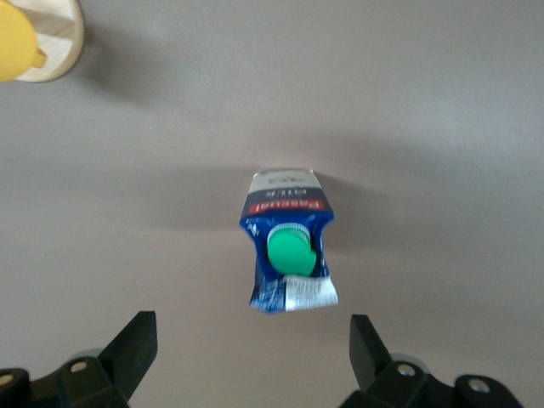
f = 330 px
the green cap grip opening = 0.03 metres
viewer distance to the yellow plastic cup = 0.25 metres
